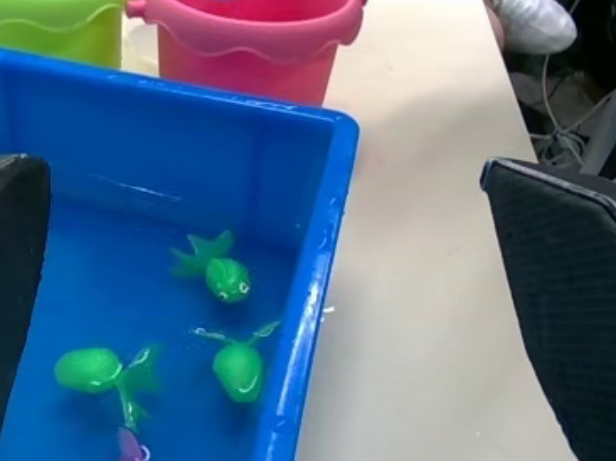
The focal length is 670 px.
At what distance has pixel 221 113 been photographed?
270mm

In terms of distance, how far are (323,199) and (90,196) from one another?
0.447ft

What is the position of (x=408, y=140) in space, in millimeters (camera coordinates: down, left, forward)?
(-57, -62, 423)

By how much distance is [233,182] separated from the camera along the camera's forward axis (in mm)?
286

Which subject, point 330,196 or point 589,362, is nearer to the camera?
point 589,362

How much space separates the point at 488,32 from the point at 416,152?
215 mm

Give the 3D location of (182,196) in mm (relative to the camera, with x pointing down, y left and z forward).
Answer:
(-16, 57, 295)

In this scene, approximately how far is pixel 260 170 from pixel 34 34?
13.0 cm

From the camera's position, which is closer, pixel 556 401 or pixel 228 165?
pixel 556 401

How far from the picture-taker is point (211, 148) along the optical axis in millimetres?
280

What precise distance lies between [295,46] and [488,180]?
0.22 m

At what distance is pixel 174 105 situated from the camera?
0.895 feet

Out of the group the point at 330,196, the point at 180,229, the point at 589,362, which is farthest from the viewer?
the point at 180,229

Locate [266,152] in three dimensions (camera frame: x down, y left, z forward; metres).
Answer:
(-0.033, 0.018, 0.275)

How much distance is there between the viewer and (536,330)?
88 millimetres

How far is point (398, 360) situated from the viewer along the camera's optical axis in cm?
28.3

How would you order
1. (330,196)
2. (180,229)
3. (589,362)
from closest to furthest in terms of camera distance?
(589,362)
(330,196)
(180,229)

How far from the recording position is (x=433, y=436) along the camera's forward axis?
26.0 cm

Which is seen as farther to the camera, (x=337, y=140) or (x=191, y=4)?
(x=191, y=4)

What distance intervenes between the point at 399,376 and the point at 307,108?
0.377ft

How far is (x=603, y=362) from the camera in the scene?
7.5cm

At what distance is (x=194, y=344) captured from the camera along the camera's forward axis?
257 mm

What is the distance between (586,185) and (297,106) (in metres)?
0.19
